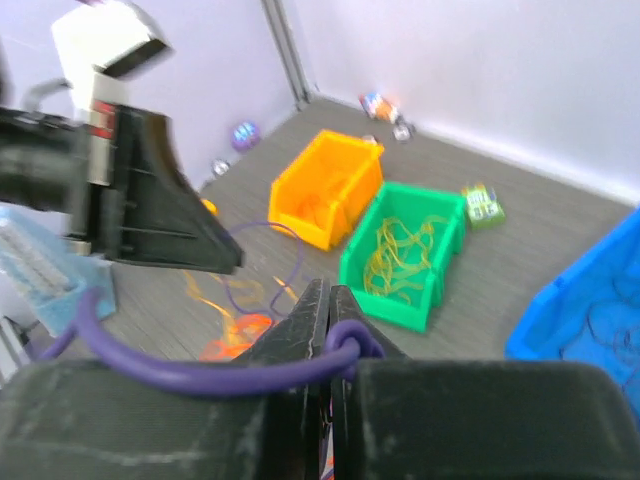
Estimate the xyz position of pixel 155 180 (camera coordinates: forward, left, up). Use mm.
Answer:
(284, 106, 39)

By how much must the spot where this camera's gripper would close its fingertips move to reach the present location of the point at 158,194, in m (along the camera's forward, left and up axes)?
(0.138, 0.109, 0.047)

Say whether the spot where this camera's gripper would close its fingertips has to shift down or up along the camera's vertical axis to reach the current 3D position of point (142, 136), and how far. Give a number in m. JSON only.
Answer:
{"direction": "up", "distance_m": 0.082}

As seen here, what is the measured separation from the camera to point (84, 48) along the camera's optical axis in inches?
10.03

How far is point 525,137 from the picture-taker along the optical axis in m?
0.658

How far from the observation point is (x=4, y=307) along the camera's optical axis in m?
0.754

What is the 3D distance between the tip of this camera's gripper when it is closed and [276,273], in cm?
52.0

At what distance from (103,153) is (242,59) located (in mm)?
674

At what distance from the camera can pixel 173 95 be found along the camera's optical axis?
801 millimetres

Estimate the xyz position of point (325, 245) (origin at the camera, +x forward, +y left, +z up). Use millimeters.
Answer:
(630, -9, -8)

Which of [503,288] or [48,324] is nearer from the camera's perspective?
[503,288]

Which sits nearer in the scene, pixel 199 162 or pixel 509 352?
pixel 509 352

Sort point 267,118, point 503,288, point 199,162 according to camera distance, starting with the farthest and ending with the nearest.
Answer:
point 267,118, point 199,162, point 503,288

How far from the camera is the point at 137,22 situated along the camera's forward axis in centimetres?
25.5

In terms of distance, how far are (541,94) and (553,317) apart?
0.328 m

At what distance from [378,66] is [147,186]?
24.08 inches

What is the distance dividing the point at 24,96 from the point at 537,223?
763 millimetres

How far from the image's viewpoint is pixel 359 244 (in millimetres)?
564

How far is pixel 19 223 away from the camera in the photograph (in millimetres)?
597

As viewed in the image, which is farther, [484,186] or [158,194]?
[484,186]

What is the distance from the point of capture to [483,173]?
681 millimetres

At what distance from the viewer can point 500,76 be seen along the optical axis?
61.9 centimetres

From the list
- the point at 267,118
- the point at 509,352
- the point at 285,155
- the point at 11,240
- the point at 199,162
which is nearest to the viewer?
the point at 509,352

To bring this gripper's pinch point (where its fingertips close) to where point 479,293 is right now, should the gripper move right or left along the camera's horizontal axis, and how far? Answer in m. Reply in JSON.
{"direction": "right", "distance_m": 0.205}

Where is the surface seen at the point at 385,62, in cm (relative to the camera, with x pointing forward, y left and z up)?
(76.3, -11.7, 31.6)

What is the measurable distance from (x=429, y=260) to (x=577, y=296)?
0.630 feet

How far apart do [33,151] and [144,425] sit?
0.948 feet
